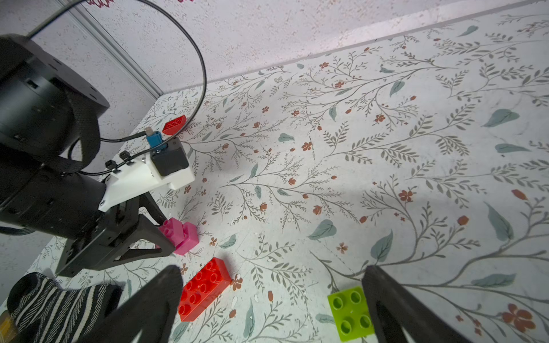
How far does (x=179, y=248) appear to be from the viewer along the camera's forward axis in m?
0.276

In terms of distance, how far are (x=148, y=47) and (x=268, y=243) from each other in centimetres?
68.4

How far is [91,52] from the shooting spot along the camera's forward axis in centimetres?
59.5

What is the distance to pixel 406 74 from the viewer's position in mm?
297

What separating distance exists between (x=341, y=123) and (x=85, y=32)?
798mm

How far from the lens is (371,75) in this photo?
32.6 centimetres

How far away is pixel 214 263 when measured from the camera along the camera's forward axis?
0.241m

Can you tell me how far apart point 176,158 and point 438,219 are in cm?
27.4

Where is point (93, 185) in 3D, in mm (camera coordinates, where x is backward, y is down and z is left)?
(-188, 17, 176)

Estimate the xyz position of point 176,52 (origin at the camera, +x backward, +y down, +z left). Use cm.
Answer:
(-58.4, -32.8, 29.1)

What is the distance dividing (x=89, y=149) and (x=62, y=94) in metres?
0.044

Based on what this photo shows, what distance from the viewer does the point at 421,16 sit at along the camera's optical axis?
1.184ft

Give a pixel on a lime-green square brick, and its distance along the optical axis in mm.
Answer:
[351,312], 162 mm

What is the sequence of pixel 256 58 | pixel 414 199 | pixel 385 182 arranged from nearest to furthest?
pixel 414 199, pixel 385 182, pixel 256 58

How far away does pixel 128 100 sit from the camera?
2.252 feet

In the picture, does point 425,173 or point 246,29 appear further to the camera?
point 246,29

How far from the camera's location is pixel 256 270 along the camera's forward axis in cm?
23.4

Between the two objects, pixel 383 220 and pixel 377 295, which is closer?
pixel 377 295
